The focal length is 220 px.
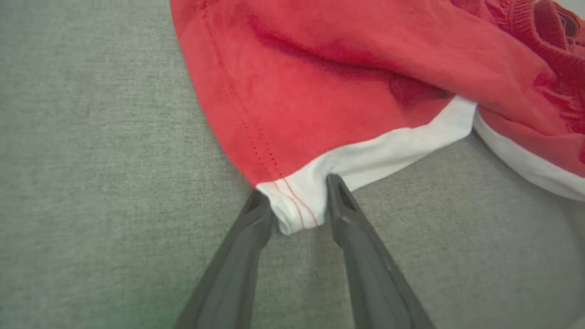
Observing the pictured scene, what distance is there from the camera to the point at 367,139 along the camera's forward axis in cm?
11.1

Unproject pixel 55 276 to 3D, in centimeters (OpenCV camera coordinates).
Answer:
(-7.9, 3.5, 6.7)

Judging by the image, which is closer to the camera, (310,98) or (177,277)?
(177,277)

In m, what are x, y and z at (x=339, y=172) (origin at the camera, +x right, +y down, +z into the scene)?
(0.023, 0.000, 0.109)

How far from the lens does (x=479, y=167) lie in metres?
0.136

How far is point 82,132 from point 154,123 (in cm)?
2.8

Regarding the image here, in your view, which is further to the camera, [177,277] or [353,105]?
[353,105]

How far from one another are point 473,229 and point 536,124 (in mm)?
69

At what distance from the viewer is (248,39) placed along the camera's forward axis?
12.4 cm

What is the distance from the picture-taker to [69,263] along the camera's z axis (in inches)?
2.74

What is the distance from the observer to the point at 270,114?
0.369 feet

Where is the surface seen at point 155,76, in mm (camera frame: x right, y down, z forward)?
(-69, -48, 107)

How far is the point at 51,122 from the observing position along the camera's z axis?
8.7 cm

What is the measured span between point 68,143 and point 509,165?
0.237 metres

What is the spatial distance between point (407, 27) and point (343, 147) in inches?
3.30

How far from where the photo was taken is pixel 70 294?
0.067m

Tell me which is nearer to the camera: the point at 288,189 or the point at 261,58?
the point at 288,189

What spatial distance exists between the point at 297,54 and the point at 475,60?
0.105 metres

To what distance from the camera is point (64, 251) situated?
0.231 ft

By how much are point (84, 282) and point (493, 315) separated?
17.4 centimetres

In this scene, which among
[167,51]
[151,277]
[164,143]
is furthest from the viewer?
[167,51]

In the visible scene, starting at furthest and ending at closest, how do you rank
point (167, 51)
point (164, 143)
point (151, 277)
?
point (167, 51), point (164, 143), point (151, 277)

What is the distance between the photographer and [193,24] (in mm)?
110
